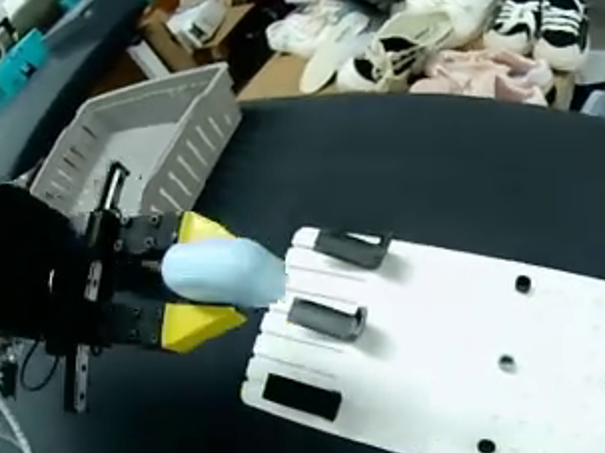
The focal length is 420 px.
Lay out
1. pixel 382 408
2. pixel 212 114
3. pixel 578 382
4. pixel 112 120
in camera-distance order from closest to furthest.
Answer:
pixel 578 382 → pixel 382 408 → pixel 212 114 → pixel 112 120

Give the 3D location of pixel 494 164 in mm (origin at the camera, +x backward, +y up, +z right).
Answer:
(-346, 61, 165)

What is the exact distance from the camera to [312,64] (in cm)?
91.2

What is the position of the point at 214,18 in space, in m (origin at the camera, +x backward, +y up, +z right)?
(-1.661, 0.903, -0.439)

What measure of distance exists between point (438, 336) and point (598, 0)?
2124mm

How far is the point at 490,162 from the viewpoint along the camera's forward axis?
1.147 feet

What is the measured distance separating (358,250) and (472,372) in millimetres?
126

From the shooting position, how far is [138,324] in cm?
18.8

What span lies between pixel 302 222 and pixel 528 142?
22.2 cm

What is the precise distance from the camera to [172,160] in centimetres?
43.5

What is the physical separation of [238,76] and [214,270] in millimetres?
1833

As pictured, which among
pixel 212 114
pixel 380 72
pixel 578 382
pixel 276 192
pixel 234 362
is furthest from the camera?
pixel 380 72

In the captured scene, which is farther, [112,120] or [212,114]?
[112,120]

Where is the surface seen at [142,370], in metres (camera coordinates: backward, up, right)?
(-0.403, -0.134, -0.175)

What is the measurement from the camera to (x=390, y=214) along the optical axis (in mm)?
362

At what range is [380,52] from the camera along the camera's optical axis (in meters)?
0.74

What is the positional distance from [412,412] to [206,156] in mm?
360

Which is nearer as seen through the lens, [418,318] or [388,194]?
[418,318]

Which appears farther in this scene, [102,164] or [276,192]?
[102,164]

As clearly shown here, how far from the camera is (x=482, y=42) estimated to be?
77.5 cm

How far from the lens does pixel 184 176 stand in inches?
18.10

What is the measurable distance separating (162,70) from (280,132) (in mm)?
1181

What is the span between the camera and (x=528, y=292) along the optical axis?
27.0 cm
